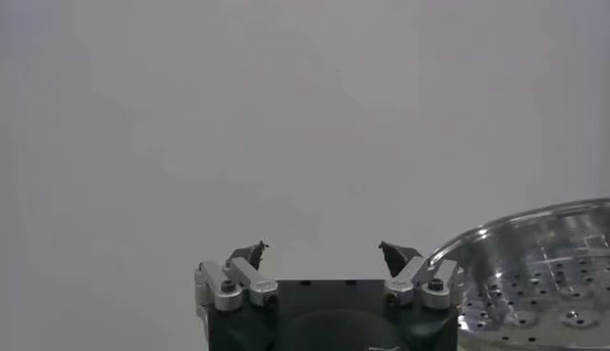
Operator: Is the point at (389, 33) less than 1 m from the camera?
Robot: yes
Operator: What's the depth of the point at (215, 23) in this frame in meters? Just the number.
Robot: 0.526
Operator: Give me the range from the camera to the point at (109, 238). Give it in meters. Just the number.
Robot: 0.523
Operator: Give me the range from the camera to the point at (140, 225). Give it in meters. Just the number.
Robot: 0.528
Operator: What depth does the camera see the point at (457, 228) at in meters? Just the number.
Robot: 0.593
